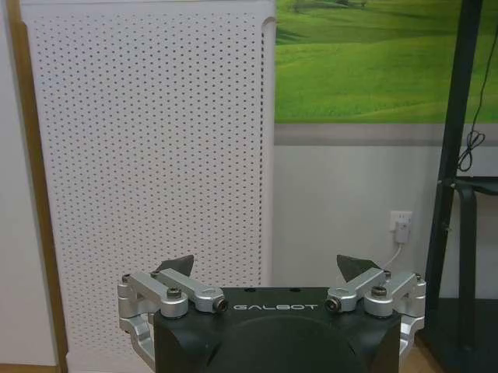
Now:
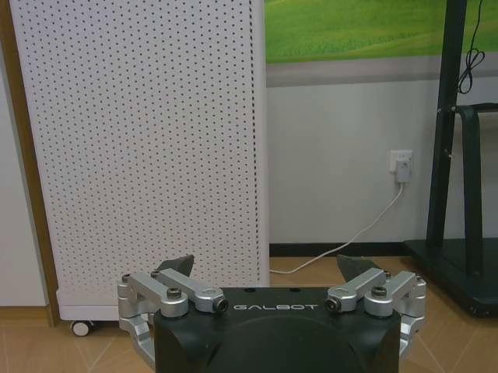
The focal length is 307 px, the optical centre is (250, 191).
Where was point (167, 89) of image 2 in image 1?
[179, 183]
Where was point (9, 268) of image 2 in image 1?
[22, 329]
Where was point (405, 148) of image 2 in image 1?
[405, 209]
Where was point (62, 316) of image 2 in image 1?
out of view
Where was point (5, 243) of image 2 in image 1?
[20, 306]
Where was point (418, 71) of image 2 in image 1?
[421, 138]
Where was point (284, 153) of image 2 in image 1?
[287, 208]
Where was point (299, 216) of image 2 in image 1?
[299, 267]
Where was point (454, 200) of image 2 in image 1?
[450, 260]
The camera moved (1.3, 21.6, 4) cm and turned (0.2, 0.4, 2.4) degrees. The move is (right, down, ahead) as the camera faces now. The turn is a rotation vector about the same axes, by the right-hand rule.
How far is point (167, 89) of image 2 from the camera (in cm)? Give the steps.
Match in image 1: (179, 183)
Lens distortion: small
With the camera's turn undone = (179, 183) rotated by (-0.2, -0.4, -2.4) degrees = (176, 187)
Disparity in y = 187 - 89 = 98 px
Pixels from centre = 187 - 191 = -4 px
Depth = (focal length × move down - pixels from centre × move ahead) / disparity = (307 × 21.6 - (-4) × 4) / 98 = (6631.2 - (-16)) / 98 = 6647.2 / 98 = 67.8 cm
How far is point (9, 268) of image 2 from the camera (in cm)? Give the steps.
Match in image 1: (22, 329)
Lens distortion: small
With the camera's turn undone = (22, 329) rotated by (-0.2, -0.4, -2.4) degrees = (24, 341)
Disparity in y = 341 - 268 = 73 px
Pixels from centre = 341 - 191 = 150 px
Depth = (focal length × move down - pixels from centre × move ahead) / disparity = (307 × 21.6 - 150 × 4) / 73 = (6631.2 - 600) / 73 = 6031.2 / 73 = 82.6 cm
